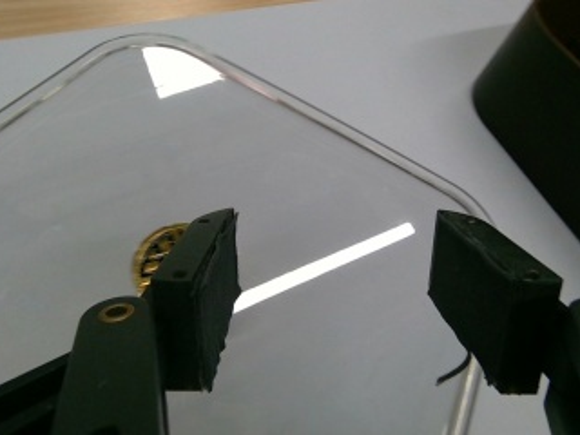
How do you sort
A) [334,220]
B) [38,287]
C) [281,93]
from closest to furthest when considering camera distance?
[38,287], [334,220], [281,93]

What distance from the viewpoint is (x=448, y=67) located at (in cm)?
27.6

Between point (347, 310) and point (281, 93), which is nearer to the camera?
point (347, 310)

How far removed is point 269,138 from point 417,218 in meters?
0.09

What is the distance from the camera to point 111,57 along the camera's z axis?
0.23m

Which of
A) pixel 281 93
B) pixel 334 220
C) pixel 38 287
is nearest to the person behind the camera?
pixel 38 287

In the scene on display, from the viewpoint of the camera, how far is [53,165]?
0.19m

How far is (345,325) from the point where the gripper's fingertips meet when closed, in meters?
0.08

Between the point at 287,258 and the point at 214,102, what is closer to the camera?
the point at 287,258

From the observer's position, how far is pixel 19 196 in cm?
18.2

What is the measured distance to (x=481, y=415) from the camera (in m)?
0.17

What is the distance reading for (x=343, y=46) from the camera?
268 mm

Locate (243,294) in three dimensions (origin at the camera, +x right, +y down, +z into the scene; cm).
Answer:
(-2.0, 3.4, 17.5)

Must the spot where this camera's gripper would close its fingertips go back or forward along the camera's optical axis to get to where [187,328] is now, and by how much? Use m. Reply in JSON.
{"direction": "back", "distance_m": 0.043}

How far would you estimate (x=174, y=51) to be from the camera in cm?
24.0

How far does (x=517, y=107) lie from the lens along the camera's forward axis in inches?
9.18

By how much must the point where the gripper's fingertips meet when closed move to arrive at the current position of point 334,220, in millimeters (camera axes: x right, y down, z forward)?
(10, -6, 88)

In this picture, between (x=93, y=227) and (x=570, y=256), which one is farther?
(x=570, y=256)

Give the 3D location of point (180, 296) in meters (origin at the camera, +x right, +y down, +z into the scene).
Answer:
(-0.019, 0.014, 0.070)

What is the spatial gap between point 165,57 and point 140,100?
37 millimetres

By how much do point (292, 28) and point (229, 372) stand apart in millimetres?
222

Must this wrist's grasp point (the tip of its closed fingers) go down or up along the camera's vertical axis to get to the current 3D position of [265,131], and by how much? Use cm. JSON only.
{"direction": "up", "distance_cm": 5.6}

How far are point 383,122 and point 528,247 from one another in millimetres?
109

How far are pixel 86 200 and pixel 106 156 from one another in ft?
0.09

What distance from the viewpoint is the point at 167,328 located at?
0.232ft

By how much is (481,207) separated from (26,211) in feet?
0.76

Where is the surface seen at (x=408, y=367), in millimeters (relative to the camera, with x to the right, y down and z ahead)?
(52, 66, 171)
